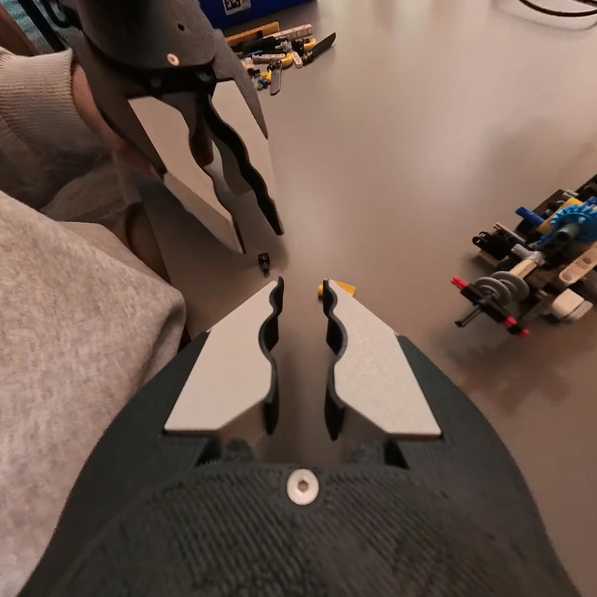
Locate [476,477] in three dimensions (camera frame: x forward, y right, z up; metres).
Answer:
(0.053, 0.037, -0.038)

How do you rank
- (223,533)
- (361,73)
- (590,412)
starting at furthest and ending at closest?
(361,73)
(590,412)
(223,533)

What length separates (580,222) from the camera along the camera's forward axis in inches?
5.02

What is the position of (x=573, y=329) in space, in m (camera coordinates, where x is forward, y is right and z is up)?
(0.158, 0.169, -0.020)

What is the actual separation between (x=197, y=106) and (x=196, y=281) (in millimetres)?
121

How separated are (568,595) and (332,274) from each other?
0.171 meters

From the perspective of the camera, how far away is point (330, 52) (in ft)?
1.142

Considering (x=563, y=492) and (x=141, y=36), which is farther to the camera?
(x=141, y=36)

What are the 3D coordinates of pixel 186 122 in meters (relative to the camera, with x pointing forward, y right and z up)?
(0.164, -0.068, 0.106)

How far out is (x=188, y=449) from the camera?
0.059m

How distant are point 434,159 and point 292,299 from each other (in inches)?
7.28

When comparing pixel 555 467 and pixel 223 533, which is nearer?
pixel 223 533

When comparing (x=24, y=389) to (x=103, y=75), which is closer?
(x=24, y=389)

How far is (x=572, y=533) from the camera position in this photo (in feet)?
0.381

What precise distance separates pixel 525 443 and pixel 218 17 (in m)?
0.600

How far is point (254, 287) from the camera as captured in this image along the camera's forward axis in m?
0.200

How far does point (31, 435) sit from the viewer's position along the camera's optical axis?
10.6cm

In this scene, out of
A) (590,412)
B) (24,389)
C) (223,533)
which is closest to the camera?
(223,533)

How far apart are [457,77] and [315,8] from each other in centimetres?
27.7

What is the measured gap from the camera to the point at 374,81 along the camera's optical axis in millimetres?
306

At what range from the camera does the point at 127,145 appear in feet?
0.626

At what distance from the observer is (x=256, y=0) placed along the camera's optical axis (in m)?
0.400

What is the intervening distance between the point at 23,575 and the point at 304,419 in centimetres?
11.7
